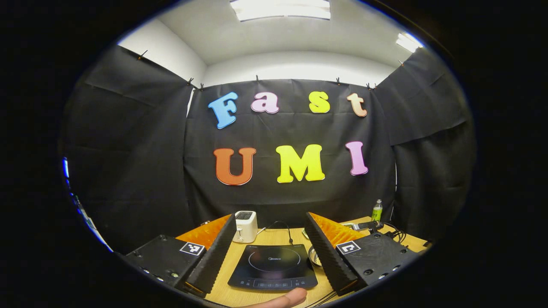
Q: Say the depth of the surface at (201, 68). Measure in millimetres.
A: 1730 millimetres.
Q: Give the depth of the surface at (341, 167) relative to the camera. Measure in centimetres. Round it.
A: 91 centimetres.
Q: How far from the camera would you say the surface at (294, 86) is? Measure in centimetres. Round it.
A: 109 centimetres.
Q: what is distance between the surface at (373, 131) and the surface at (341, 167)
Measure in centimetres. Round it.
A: 50 centimetres.
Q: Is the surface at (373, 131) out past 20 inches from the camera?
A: Yes.
